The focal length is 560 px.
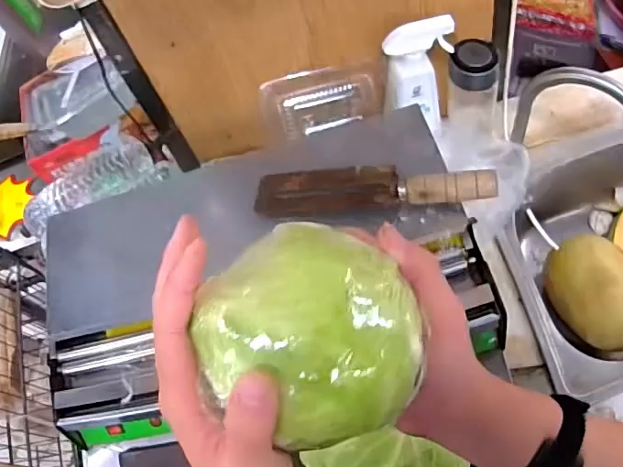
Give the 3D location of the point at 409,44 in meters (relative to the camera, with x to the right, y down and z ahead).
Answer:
(0.123, -0.231, 0.660)

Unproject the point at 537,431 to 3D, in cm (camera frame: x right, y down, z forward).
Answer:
(13.8, 11.9, 30.7)

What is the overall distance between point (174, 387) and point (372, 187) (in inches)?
15.61

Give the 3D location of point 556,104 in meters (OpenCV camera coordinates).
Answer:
(0.418, -0.213, 0.871)

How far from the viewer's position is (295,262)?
0.862ft

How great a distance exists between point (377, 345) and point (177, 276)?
99 millimetres

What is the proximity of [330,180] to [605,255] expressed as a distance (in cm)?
45.5

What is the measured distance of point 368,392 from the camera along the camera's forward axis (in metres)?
0.25

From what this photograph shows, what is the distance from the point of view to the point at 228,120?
780 mm

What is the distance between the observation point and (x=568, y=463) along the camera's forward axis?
30.3cm

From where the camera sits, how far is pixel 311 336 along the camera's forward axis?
0.24 m

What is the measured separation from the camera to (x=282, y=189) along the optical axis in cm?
63.0

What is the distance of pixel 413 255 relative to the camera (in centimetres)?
28.8

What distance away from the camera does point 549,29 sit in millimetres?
1412

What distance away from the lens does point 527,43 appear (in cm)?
148.5
